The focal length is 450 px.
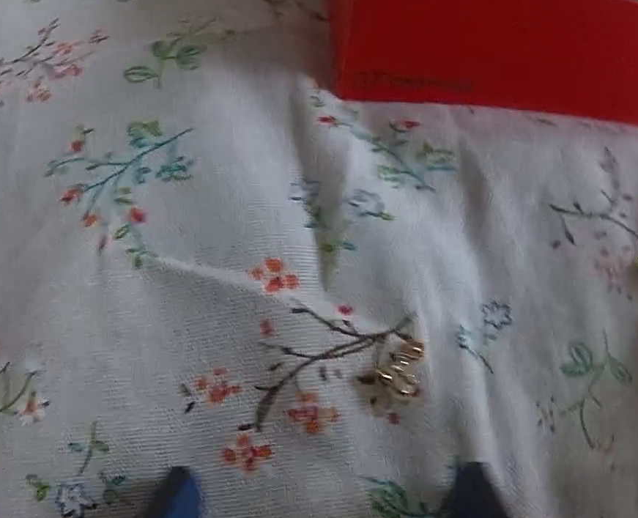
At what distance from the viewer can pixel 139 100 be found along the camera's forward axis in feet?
0.537

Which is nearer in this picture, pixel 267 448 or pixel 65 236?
pixel 267 448

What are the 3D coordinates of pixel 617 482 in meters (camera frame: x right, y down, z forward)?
(0.081, 0.058, 0.119)

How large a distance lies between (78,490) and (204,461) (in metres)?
0.032

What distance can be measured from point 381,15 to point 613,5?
7.4cm

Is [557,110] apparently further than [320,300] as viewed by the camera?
Yes

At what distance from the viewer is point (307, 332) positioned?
0.432 feet

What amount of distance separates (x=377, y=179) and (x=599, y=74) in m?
0.092

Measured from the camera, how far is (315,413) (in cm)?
12.3

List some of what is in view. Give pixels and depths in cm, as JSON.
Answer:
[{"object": "red box", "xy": [536, 39], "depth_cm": 15.3}]

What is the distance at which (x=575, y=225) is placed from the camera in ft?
0.515

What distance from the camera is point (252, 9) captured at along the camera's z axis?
190 millimetres

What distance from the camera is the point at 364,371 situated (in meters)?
0.129

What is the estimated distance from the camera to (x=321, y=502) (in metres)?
0.113

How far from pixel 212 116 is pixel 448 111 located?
0.257 feet

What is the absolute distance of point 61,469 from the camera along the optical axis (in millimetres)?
111

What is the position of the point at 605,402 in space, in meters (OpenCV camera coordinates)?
(0.080, 0.038, 0.131)

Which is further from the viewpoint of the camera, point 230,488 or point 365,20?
point 365,20
